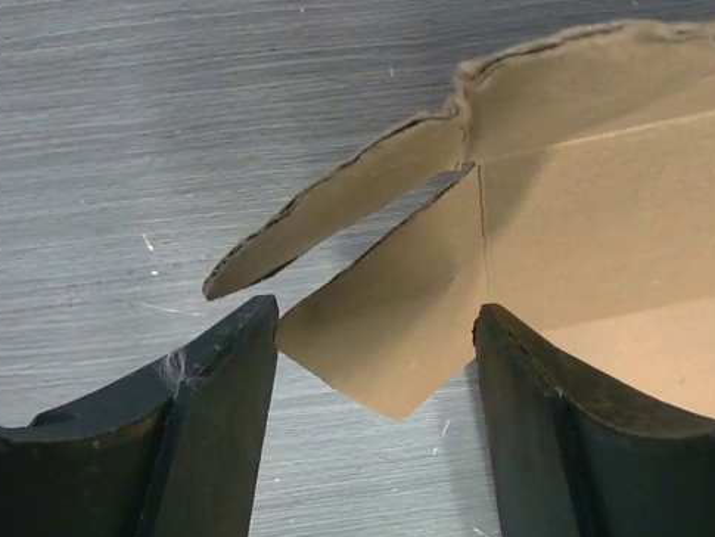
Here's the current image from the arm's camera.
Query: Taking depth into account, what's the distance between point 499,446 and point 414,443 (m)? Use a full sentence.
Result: Taking depth into account, point 499,446 and point 414,443 are 0.246 meters apart.
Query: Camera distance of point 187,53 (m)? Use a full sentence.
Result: The picture puts point 187,53 at a depth of 0.295 meters.
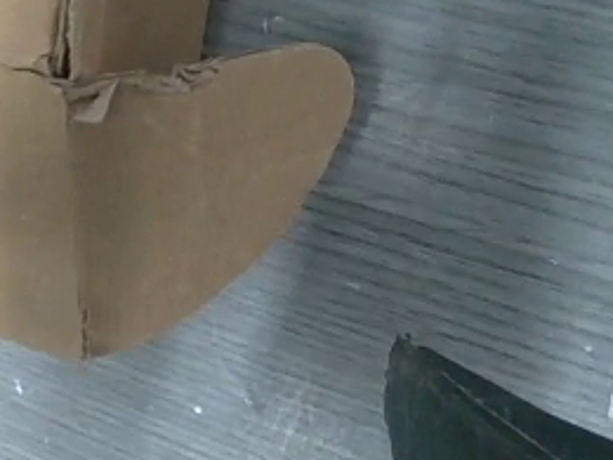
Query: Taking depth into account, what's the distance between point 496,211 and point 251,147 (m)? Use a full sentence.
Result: Taking depth into account, point 496,211 and point 251,147 are 0.059 meters apart.
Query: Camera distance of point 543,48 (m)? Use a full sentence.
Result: The picture puts point 543,48 at a depth of 0.187 meters.
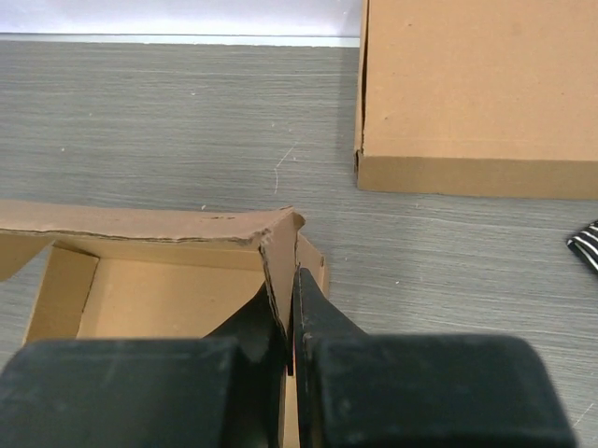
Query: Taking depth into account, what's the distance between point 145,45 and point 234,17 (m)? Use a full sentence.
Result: Taking depth into account, point 145,45 and point 234,17 are 0.123 meters apart.
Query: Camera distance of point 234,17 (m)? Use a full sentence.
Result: The picture puts point 234,17 at a depth of 0.440 meters.
